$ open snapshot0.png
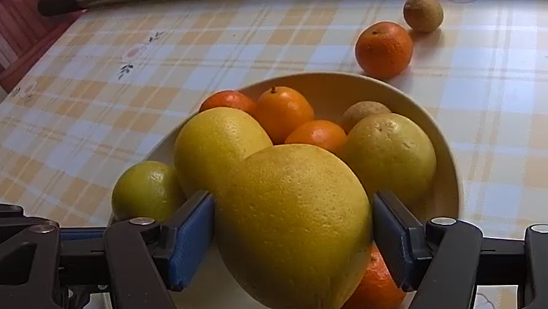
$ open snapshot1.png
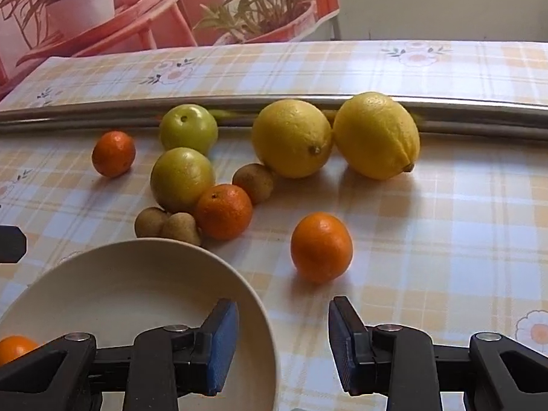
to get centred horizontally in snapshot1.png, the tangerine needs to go right.
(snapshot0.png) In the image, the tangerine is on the right.
